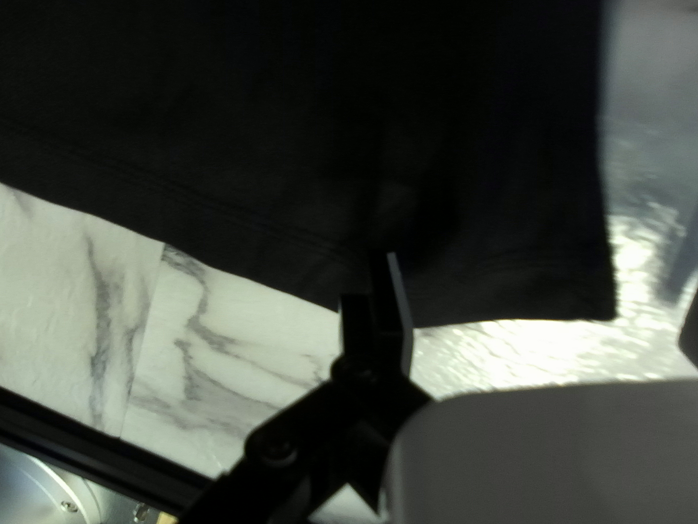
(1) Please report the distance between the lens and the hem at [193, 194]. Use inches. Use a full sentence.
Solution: From the lens, the hem at [193, 194] is about 6.7 in away.
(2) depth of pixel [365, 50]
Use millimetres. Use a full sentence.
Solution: The estimated depth of pixel [365, 50] from the camera is 143 mm.
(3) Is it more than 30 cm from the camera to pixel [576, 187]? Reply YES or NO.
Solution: NO
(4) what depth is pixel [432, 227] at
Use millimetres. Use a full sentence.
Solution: The camera sees pixel [432, 227] at a depth of 164 mm.
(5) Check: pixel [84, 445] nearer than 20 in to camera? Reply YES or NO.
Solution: YES
